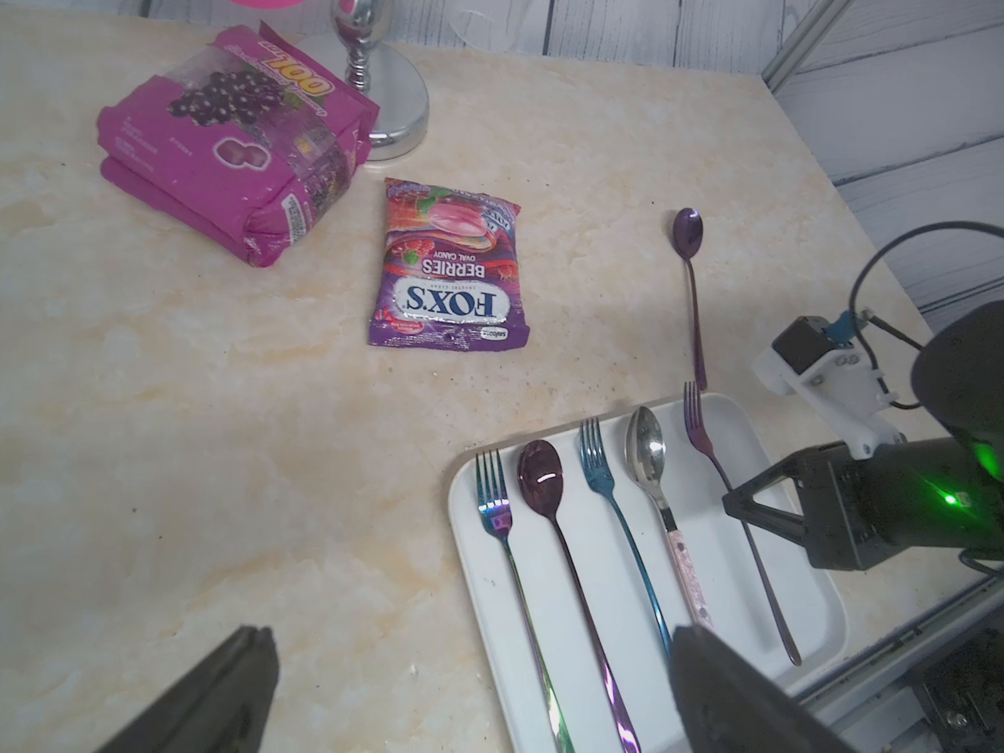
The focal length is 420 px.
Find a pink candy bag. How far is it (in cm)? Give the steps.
Location: (237, 142)
Edge pixels: (175, 217), (297, 49)
Apparent span = √((297 - 175)² + (217 - 49)²) = 208 px
Actual span ≈ 15.8 cm
Depth = focal length × actual span / apparent span = 420 × 15.8 / 208 = 31.9 cm
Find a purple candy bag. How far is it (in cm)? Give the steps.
Location: (450, 304)
Edge pixels: (447, 349), (464, 192)
Apparent span = √((464 - 447)² + (349 - 192)²) = 158 px
Actual span ≈ 13.6 cm
Depth = focal length × actual span / apparent span = 420 × 13.6 / 158 = 36.2 cm
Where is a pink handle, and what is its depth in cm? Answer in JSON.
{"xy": [676, 544], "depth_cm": 32.8}
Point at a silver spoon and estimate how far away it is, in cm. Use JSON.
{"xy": [642, 445], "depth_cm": 34.1}
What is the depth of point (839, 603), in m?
0.348
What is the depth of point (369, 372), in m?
0.322
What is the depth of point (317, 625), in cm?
25.6
